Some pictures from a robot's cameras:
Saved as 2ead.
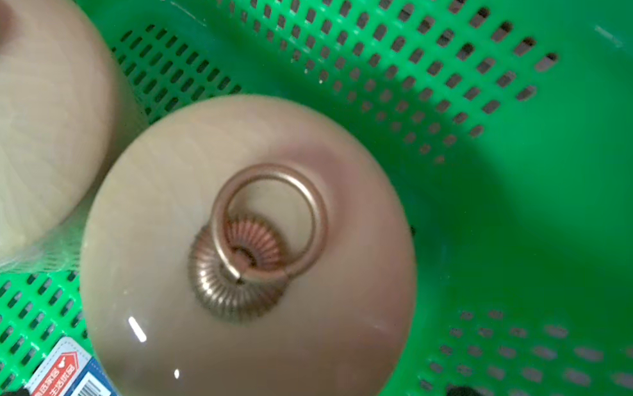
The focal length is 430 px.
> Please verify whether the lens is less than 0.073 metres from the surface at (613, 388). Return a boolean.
False
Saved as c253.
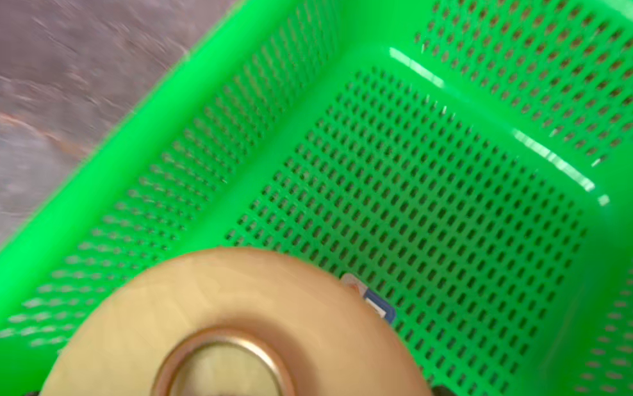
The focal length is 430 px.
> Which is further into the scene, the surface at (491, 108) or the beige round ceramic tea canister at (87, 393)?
The surface at (491, 108).
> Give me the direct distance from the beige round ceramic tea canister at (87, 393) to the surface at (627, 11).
0.283 metres.
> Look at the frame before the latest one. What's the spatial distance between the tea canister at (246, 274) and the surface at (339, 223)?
0.027 metres.
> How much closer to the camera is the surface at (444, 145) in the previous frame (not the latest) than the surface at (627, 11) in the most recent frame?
0.051 metres.
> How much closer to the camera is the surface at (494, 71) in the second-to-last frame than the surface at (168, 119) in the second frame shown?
0.024 metres.
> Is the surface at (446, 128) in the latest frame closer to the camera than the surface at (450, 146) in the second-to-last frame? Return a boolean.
False
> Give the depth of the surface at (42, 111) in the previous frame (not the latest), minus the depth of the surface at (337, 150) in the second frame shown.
-0.196 metres.
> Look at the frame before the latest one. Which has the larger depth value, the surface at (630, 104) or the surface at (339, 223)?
The surface at (630, 104).
